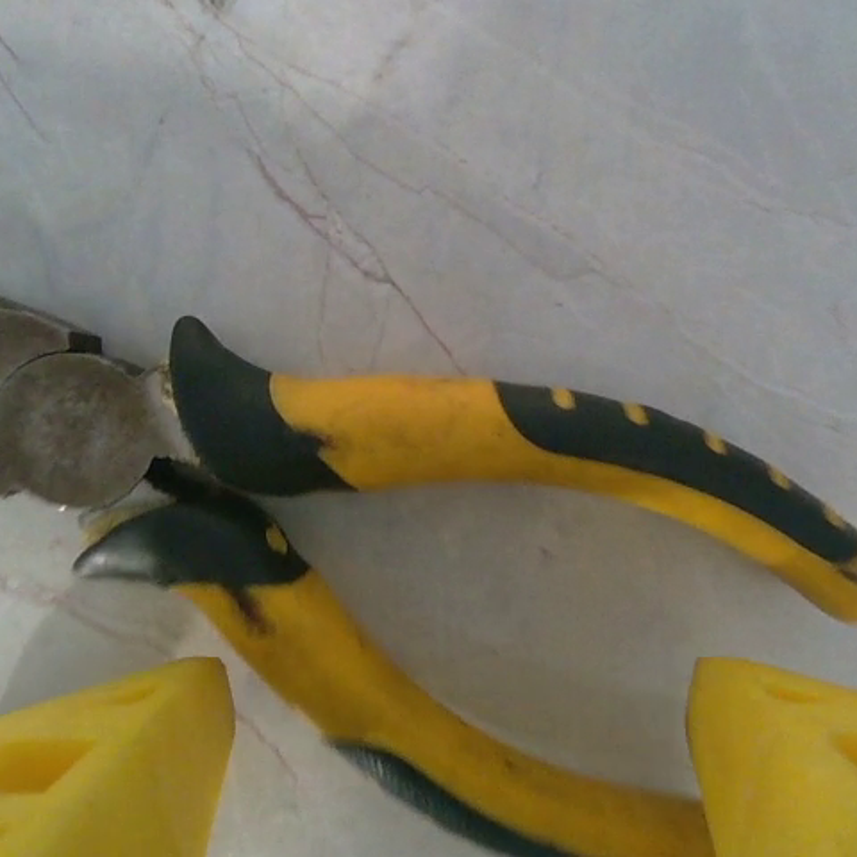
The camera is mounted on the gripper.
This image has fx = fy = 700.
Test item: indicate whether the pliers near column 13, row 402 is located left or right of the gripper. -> Left.
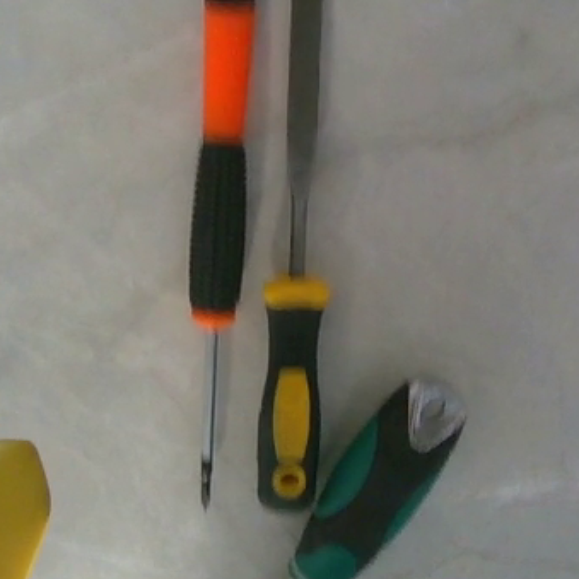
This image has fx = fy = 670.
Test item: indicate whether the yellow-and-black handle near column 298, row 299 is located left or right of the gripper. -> Left.
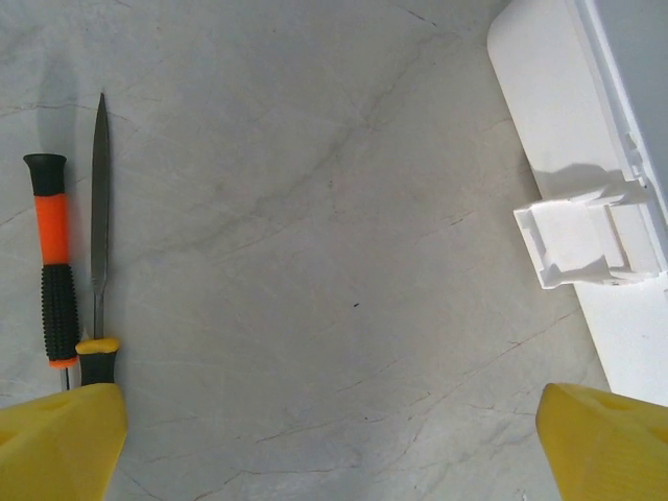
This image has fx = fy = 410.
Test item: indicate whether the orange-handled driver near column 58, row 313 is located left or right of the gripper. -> Left.
